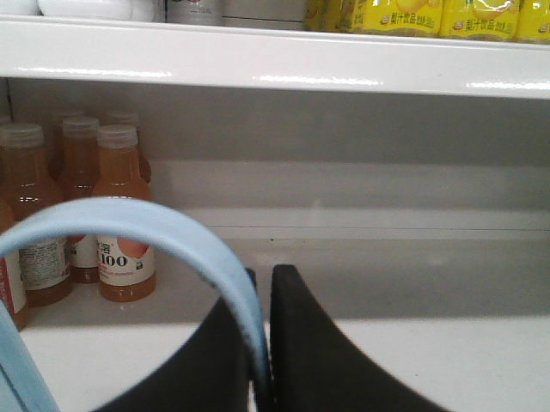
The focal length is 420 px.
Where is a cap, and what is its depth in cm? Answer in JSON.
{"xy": [115, 136], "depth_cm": 44.9}
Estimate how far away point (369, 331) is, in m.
0.46
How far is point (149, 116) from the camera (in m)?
0.59
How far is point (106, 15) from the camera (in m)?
0.33
